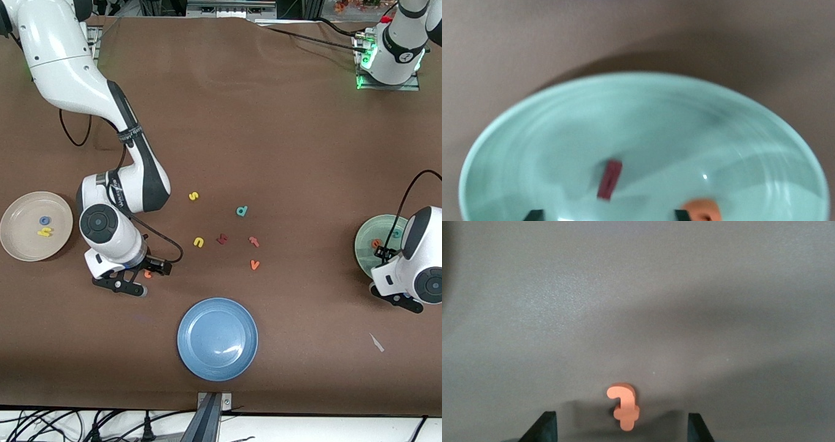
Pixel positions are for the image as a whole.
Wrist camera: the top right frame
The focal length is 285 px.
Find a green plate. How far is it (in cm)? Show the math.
Pixel: (536, 147)
Edges: (460, 179), (826, 179)
Apparent size = 826 - 460 = 366 px
True size ~ 17.8 cm
Depth = focal length * true size / apparent size = 285 * 17.8 / 366 = 13.9 cm
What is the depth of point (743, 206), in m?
0.167
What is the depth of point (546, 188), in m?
0.167
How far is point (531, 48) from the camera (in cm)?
13.1
